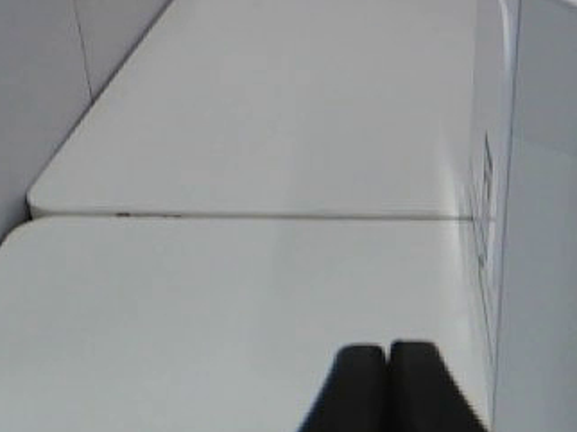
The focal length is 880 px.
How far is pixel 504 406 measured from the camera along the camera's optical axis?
0.44m

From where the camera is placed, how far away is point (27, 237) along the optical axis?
0.68 m

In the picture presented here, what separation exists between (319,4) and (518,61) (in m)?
0.75

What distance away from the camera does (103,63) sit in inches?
34.86

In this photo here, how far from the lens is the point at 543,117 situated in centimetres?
34.1

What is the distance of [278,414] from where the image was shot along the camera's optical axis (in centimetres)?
50.7

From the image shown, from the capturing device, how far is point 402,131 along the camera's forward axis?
0.78 metres

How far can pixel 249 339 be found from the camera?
0.56 m

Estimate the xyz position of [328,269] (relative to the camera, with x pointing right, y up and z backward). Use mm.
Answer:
(28, -37, -616)

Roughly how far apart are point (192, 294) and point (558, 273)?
30.2cm

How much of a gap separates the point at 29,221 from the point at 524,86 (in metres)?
0.49

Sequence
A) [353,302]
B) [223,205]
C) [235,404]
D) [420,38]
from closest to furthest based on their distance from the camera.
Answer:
[235,404] → [353,302] → [223,205] → [420,38]

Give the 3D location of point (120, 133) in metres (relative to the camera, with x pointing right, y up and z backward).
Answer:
(-0.149, 0.075, -0.810)

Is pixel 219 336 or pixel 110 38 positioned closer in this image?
pixel 219 336

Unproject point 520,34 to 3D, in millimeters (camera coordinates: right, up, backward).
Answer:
(92, 72, -340)

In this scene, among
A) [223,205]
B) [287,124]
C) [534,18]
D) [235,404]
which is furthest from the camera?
[287,124]

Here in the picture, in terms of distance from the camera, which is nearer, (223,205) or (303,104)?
(223,205)

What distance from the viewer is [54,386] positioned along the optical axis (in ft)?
1.78

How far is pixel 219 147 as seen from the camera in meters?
0.78

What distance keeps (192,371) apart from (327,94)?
0.39 metres

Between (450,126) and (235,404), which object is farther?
(450,126)

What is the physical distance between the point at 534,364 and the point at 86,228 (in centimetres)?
39.2

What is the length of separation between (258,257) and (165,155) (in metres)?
0.18
